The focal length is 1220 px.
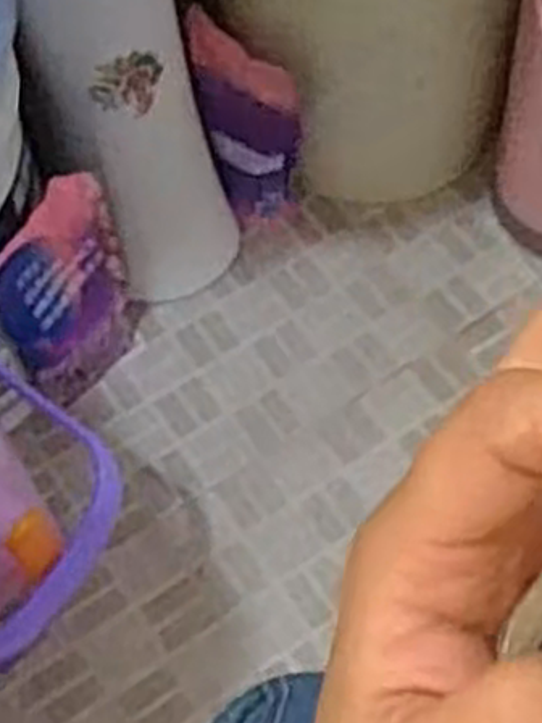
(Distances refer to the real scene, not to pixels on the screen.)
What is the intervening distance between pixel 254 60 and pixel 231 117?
9.2 centimetres

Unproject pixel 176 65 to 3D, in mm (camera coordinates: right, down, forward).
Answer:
(-74, -233, 952)

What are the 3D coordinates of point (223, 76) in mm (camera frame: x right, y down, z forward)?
(-37, -224, 951)

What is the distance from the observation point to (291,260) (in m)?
1.097

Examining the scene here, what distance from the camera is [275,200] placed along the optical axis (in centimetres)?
109.1

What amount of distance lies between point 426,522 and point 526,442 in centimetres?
2.7

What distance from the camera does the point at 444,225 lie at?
1100mm

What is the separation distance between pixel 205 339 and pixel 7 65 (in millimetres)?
335

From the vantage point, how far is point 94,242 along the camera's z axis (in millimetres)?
968

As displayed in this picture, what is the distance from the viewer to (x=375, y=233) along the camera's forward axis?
110.6 centimetres

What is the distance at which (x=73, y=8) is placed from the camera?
844mm

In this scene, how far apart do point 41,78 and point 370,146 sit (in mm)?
299

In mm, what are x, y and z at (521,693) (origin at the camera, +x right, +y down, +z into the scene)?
(37, 49, 181)

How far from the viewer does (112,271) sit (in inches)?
39.45

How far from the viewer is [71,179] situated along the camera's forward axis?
92.7 centimetres

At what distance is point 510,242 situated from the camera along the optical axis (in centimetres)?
109.1

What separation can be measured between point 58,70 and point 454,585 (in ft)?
2.426
